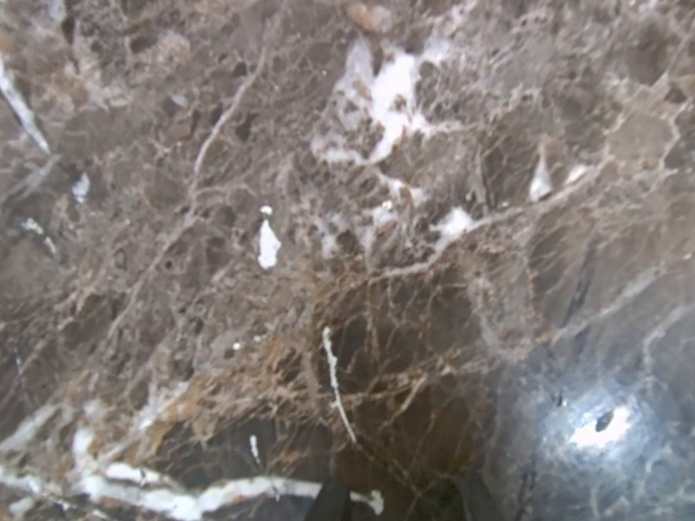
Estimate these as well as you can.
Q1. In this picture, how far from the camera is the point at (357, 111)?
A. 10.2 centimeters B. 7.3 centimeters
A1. A

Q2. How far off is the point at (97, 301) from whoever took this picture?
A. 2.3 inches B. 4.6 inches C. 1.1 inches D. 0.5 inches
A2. B

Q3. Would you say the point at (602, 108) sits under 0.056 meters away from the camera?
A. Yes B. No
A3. B

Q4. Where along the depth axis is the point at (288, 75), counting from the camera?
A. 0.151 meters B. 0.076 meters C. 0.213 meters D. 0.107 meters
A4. D

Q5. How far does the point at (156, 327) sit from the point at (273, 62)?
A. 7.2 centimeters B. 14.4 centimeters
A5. A

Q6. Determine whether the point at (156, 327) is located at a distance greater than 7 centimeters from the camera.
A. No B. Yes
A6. B

